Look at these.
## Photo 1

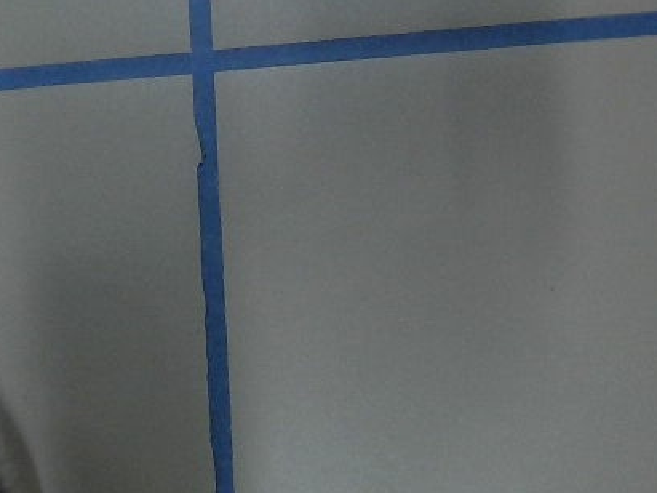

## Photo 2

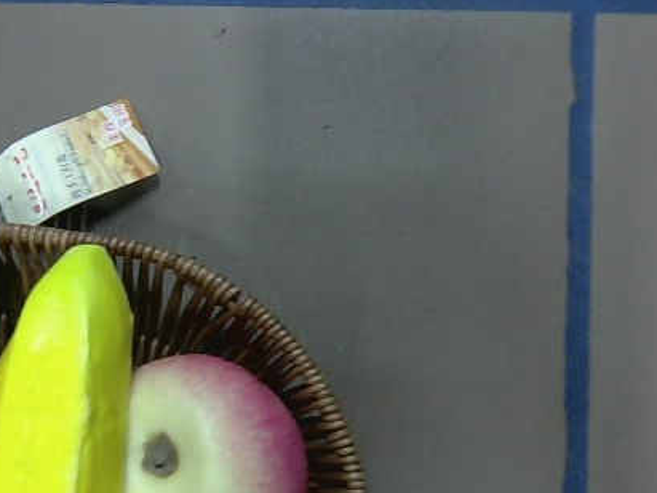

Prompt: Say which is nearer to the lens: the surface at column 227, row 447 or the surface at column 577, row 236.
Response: the surface at column 227, row 447

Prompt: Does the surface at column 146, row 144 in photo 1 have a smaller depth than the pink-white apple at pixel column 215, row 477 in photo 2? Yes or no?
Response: no

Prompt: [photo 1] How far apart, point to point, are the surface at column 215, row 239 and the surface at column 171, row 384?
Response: approx. 7.1 centimeters

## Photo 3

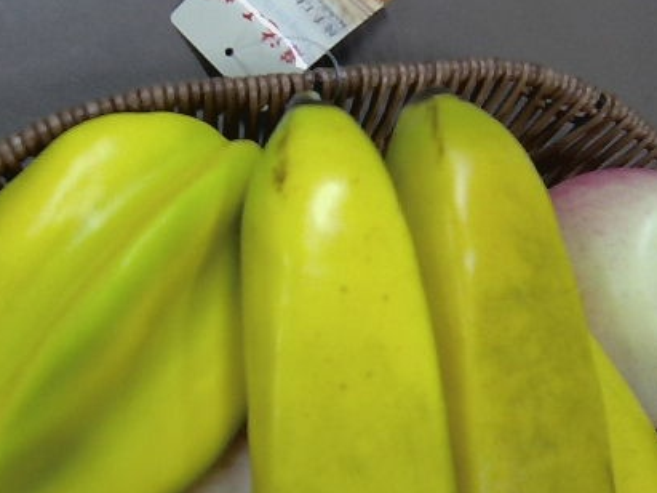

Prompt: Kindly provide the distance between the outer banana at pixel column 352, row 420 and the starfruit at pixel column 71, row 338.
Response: approx. 5.5 centimeters

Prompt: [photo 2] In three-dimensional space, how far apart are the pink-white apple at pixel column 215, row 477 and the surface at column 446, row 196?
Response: approx. 16.2 centimeters

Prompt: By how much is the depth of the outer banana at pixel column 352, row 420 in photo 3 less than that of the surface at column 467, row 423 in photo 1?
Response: 21.1 centimeters

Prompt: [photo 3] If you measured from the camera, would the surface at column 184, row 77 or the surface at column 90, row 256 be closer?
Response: the surface at column 90, row 256

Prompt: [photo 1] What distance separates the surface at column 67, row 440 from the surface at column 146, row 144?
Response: approx. 14.4 centimeters

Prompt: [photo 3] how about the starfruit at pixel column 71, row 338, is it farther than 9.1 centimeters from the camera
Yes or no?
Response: yes

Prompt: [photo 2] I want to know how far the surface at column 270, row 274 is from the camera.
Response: approx. 32.1 centimeters

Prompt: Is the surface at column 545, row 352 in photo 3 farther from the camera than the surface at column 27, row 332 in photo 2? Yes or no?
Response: no

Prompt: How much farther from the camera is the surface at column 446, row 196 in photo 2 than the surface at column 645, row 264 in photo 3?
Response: 11.7 centimeters

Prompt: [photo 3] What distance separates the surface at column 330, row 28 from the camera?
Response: approx. 24.6 centimeters

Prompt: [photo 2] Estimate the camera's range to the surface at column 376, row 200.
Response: approx. 32.6 centimeters

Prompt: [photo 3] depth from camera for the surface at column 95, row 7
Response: approx. 22.3 centimeters

